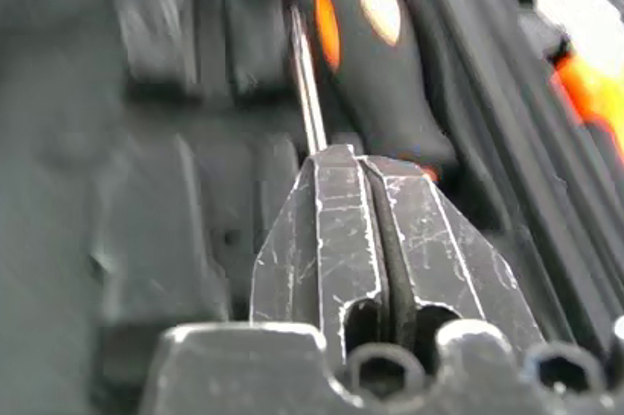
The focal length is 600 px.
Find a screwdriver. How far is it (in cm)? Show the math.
Position in the image: (364, 31)
Opposite edges: (333, 76), (417, 49)
Apparent size = √((417 − 333)² + (76 − 49)²) = 88 px
Actual size ≈ 2.4 cm
Depth = focal length × actual size ÷ apparent size = 600 × 2.4 ÷ 88 = 16.4 cm
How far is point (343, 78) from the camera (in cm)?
15.7
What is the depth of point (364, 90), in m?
0.15
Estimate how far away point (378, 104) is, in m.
0.15
